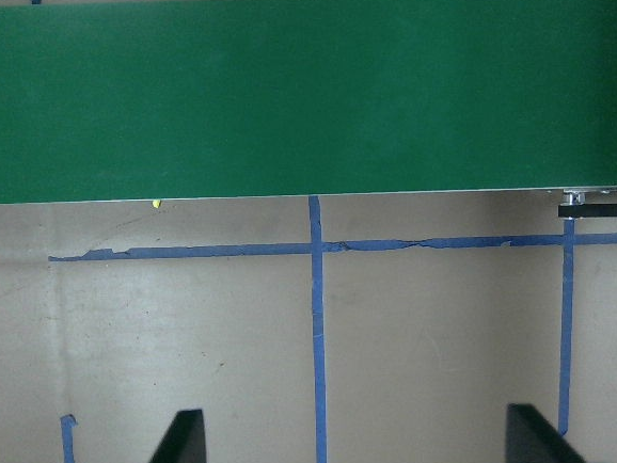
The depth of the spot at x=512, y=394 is 480 mm.
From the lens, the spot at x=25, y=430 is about 487 mm away.
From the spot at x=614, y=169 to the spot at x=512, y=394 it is 233 mm.
